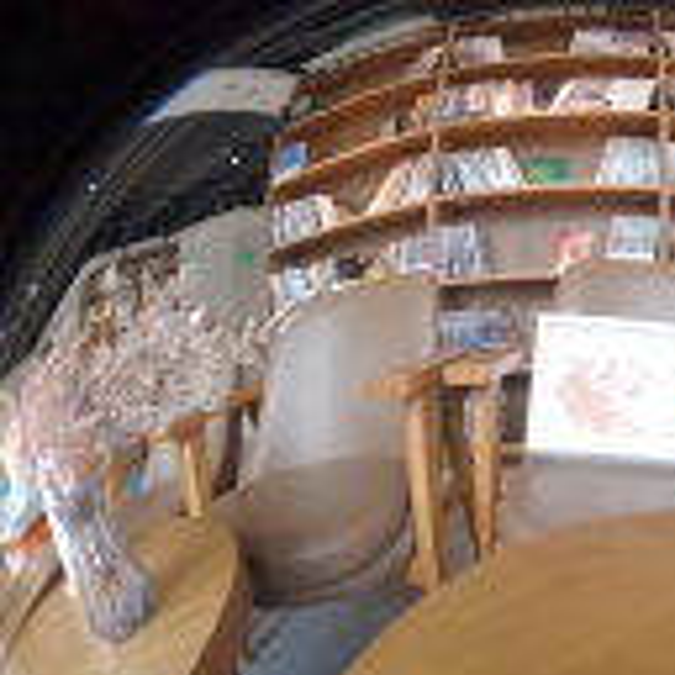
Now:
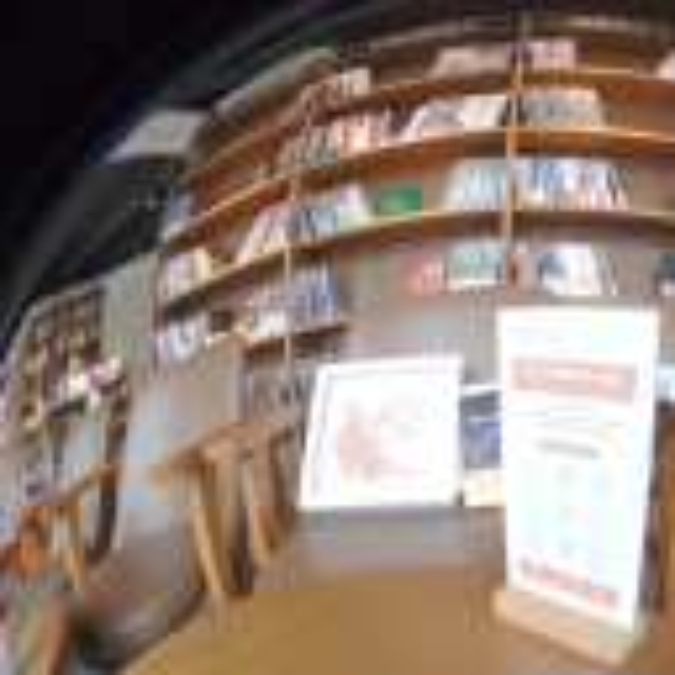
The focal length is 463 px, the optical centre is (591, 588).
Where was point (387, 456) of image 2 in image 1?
[615, 410]
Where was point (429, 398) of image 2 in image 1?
[656, 361]
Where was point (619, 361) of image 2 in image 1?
out of view
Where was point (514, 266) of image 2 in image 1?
[673, 246]
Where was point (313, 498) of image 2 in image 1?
[540, 441]
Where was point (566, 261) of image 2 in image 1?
out of view
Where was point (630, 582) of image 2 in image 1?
out of view
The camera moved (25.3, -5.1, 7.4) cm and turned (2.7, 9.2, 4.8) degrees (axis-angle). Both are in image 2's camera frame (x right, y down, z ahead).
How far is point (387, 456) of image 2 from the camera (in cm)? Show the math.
In image 1: (615, 410)
Lens distortion: too large to triangulate
Estimated depth ≈ 74.2 cm
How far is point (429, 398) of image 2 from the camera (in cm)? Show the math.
In image 1: (656, 361)
Lens distortion: too large to triangulate
Estimated depth ≈ 74.7 cm
